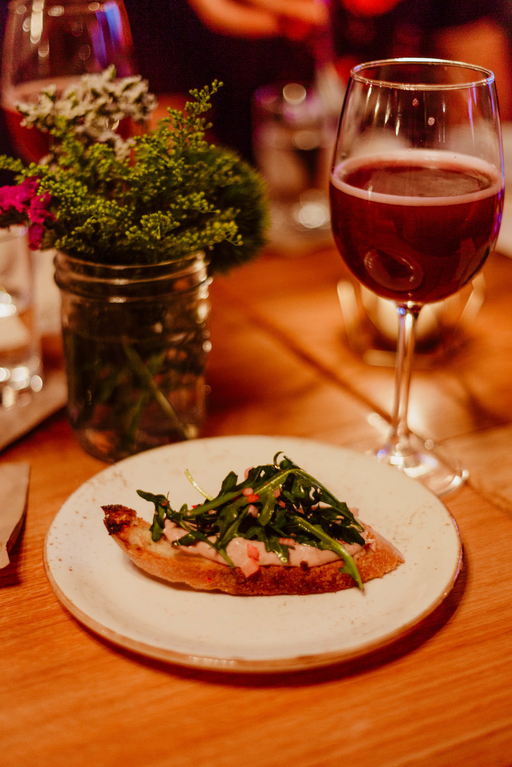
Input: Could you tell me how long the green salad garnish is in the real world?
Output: 106 mm
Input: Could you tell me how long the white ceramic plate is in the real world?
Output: 187 mm
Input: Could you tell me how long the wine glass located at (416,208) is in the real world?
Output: 216 mm
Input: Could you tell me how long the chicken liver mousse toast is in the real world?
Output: 134 mm
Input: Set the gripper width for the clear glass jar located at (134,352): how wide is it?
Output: 80 mm
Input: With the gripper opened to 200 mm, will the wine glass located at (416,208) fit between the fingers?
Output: yes
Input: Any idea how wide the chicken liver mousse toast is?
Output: 58 mm
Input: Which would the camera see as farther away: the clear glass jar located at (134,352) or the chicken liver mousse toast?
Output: the clear glass jar
